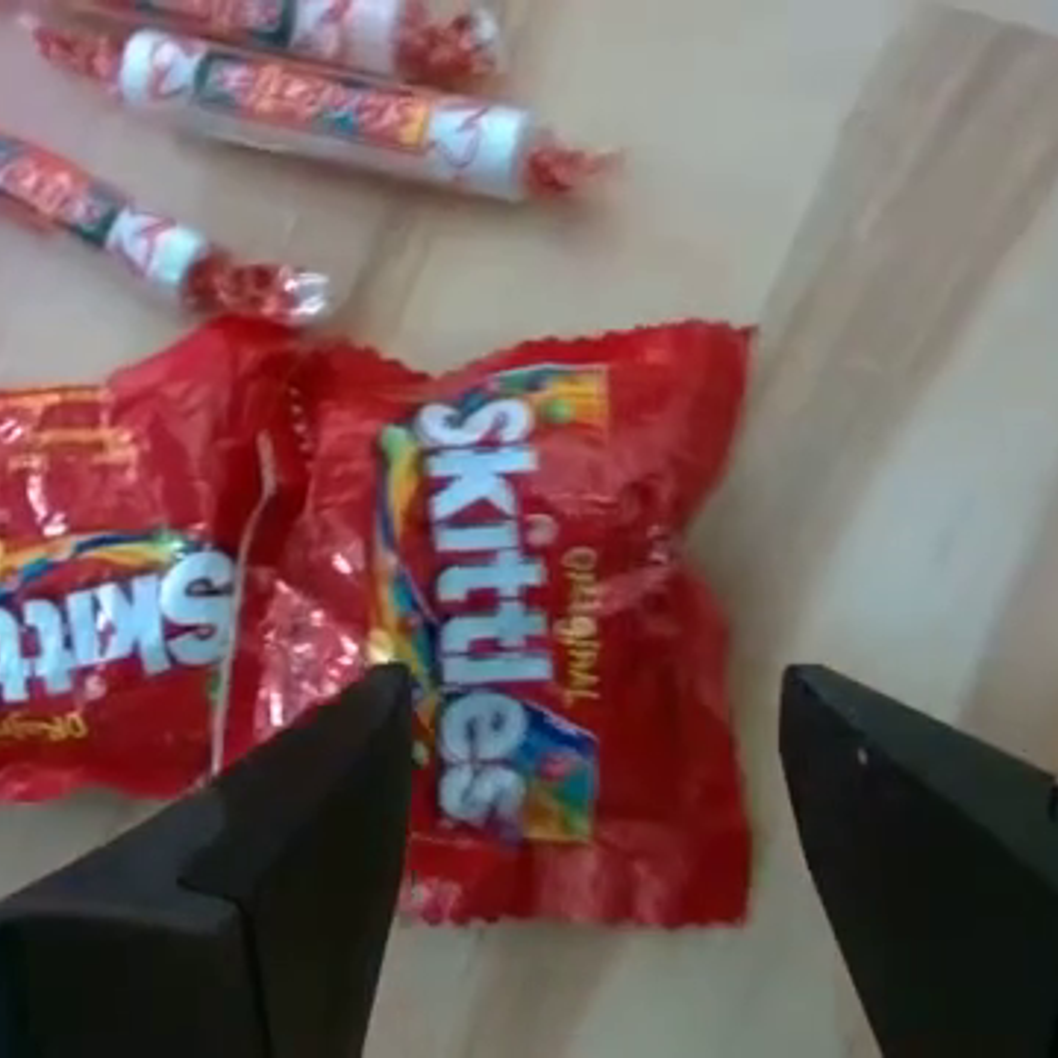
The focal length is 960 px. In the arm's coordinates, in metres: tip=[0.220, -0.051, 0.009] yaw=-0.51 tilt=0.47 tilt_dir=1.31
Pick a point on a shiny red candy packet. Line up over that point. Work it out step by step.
Shiny red candy packet: at (45, 524)
Going straight down, the gripper lands at: (604, 698)
Offset right in the picture ~ -0.075 m
Offset up in the picture ~ 0.022 m
Picture right, in the arm's axes = (cos(yaw), sin(yaw)) = (cos(-0.51), sin(-0.51)) = (0.873, -0.488)
Picture up, in the arm's axes = (-sin(yaw), cos(yaw)) = (0.488, 0.873)
Move = offset right * picture right + offset up * picture up = -0.075 * (0.873, -0.488) + 0.022 * (0.488, 0.873) = (-0.055, 0.056) m
New position = tip + move = (0.220, -0.051) + (-0.055, 0.056) = (0.165, 0.005) m
Length of the move = sqrt((-0.055)**2 + 0.056**2) = 0.078 m
Already lined up (within 0.02 m)? 0.078 >= 0.02, so no
